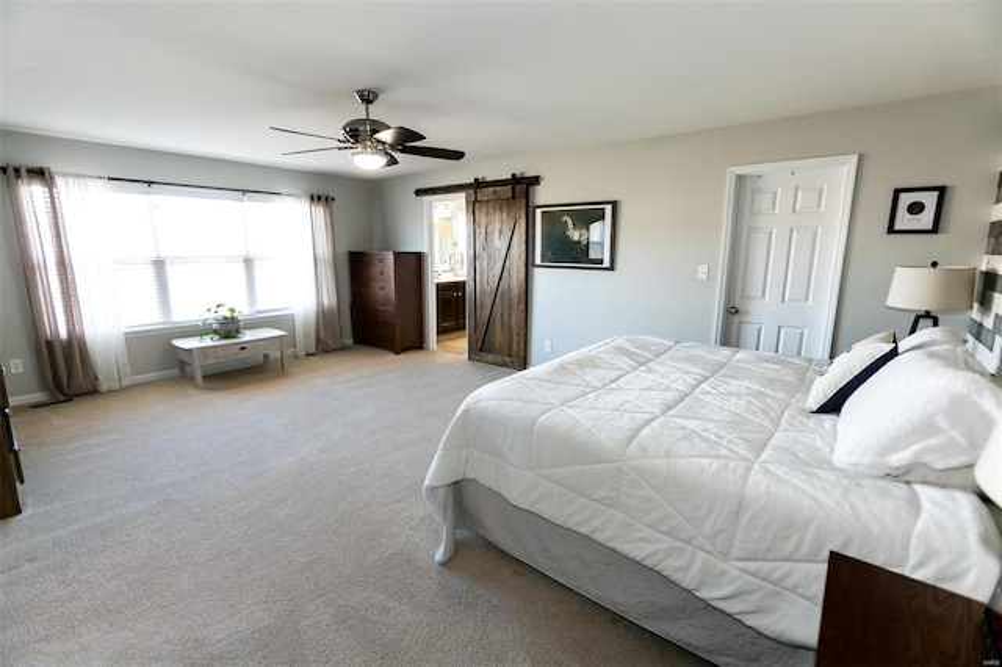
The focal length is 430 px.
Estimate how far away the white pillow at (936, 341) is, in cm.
194.2
